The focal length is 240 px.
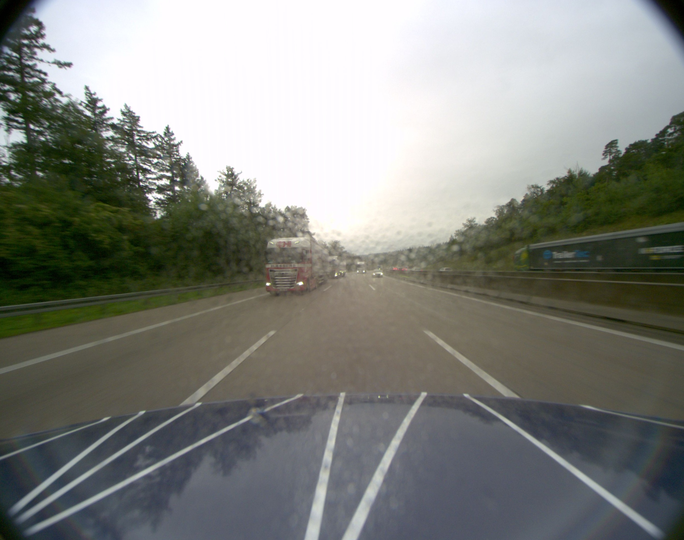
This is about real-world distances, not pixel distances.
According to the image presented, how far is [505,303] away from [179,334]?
39.9ft

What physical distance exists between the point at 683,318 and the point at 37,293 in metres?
20.6

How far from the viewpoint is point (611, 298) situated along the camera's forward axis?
21.1ft

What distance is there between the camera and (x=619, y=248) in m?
18.5

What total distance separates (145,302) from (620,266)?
31.5m

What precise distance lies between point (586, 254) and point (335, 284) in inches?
912

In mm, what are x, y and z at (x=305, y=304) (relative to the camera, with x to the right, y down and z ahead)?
(-1863, 1556, 11875)

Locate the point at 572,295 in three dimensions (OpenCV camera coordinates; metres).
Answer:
(7.25, 0.72, 7.61)

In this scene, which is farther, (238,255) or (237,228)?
(238,255)

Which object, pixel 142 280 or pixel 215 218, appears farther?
pixel 215 218

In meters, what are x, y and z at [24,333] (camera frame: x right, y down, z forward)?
(-9.41, 1.78, 7.08)

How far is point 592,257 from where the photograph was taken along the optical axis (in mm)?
20592

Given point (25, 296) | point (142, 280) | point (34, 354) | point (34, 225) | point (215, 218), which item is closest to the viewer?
point (34, 354)

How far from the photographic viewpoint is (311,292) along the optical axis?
58.7 feet

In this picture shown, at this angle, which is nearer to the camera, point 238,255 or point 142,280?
point 142,280

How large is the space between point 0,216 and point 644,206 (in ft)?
198

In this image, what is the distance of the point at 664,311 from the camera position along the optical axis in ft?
17.5

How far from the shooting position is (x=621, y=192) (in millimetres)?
45056

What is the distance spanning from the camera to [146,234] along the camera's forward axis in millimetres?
16150

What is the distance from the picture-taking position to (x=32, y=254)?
1024 centimetres

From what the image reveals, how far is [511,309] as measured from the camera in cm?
908

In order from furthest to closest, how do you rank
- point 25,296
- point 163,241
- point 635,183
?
point 635,183 → point 163,241 → point 25,296

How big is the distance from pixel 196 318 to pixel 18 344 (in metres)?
3.98
